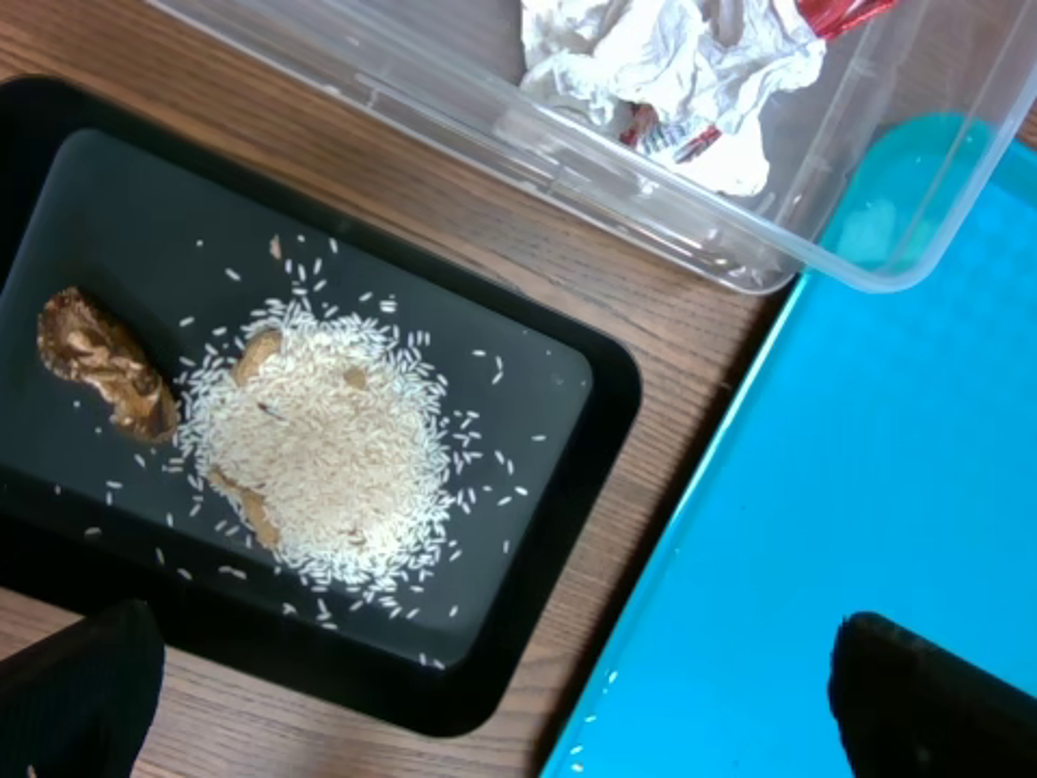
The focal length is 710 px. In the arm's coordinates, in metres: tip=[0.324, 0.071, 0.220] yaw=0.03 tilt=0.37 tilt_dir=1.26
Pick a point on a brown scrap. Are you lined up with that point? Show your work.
Brown scrap: at (91, 353)
Where the gripper would land: (434, 411)
Error right in the picture ≈ -0.134 m
Error up in the picture ≈ 0.027 m
Picture right, in the arm's axes = (cos(yaw), sin(yaw)) = (cos(0.03), sin(0.03)) = (1.000, 0.030)
Picture up, in the arm's axes = (-sin(yaw), cos(yaw)) = (-0.030, 1.000)
Move = error right · picture right + error up · picture up = -0.134 · (1.000, 0.030) + 0.027 · (-0.030, 1.000) = (-0.135, 0.023) m
New position = tip + move = (0.324, 0.071) + (-0.135, 0.023) = (0.189, 0.094) m
Length of the move = √((-0.135)² + 0.023²) = 0.137 m
Lined up (within 0.02 m)? 0.137 ≥ 0.02, so no
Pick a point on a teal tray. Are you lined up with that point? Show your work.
Teal tray: at (940, 478)
Where the gripper would land: (434, 411)
Error right in the picture ≈ 0.253 m
Error up in the picture ≈ -0.037 m
Picture right, in the arm's axes = (cos(yaw), sin(yaw)) = (cos(0.03), sin(0.03)) = (1.000, 0.030)
Picture up, in the arm's axes = (-sin(yaw), cos(yaw)) = (-0.030, 1.000)
Move = error right · picture right + error up · picture up = 0.253 · (1.000, 0.030) + (-0.037) · (-0.030, 1.000) = (0.254, -0.029) m
New position = tip + move = (0.324, 0.071) + (0.254, -0.029) = (0.578, 0.042) m
Length of the move = √(0.254² + (-0.029)²) = 0.256 m
Lined up (within 0.02 m)? 0.256 ≥ 0.02, so no
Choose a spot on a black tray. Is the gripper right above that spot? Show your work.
Black tray: at (91, 204)
Where the gripper would land: (434, 411)
Error right in the picture ≈ -0.140 m
Error up in the picture ≈ 0.086 m
Picture right, in the arm's axes = (cos(yaw), sin(yaw)) = (cos(0.03), sin(0.03)) = (1.000, 0.030)
Picture up, in the arm's axes = (-sin(yaw), cos(yaw)) = (-0.030, 1.000)
Move = error right · picture right + error up · picture up = -0.140 · (1.000, 0.030) + 0.086 · (-0.030, 1.000) = (-0.143, 0.082) m
New position = tip + move = (0.324, 0.071) + (-0.143, 0.082) = (0.181, 0.153) m
Length of the move = √((-0.143)² + 0.082²) = 0.165 m
Lined up (within 0.02 m)? 0.165 ≥ 0.02, so no
